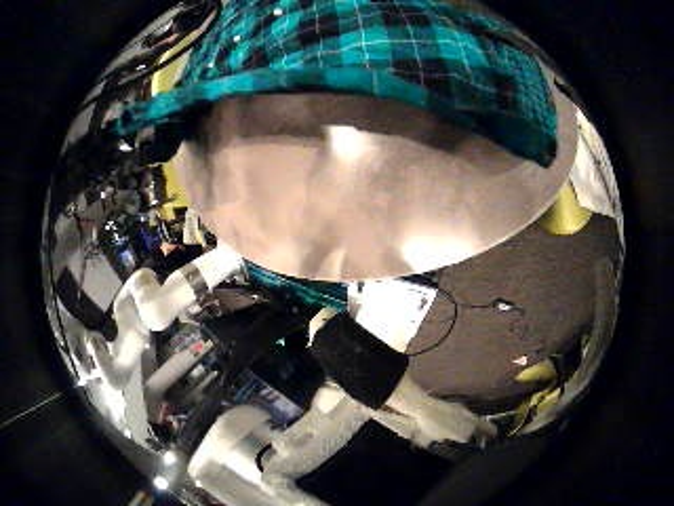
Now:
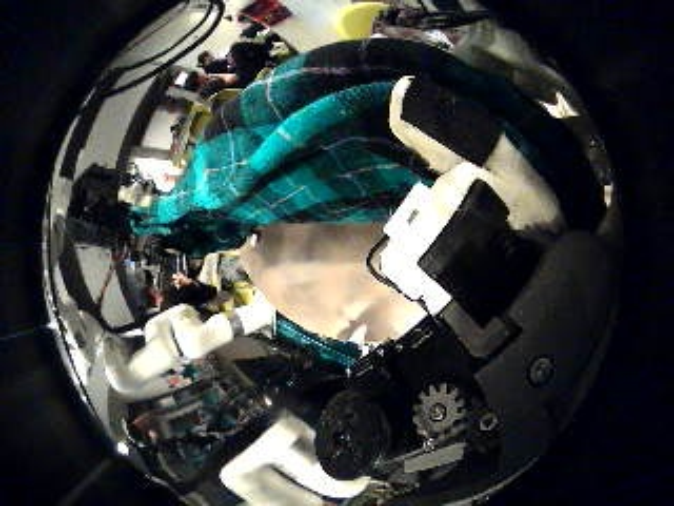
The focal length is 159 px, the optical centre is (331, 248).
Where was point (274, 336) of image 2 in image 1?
[248, 281]
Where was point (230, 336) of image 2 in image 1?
[192, 294]
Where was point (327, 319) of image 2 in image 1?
[283, 248]
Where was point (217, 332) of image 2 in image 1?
[177, 293]
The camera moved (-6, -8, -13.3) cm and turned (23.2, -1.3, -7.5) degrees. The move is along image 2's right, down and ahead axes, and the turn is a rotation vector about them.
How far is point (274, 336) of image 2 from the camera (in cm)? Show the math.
In image 1: (248, 281)
Lens distortion: too large to triangulate
Estimated depth ≈ 53.7 cm
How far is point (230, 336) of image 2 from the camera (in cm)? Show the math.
In image 1: (192, 294)
Lens distortion: too large to triangulate
Estimated depth ≈ 39.4 cm
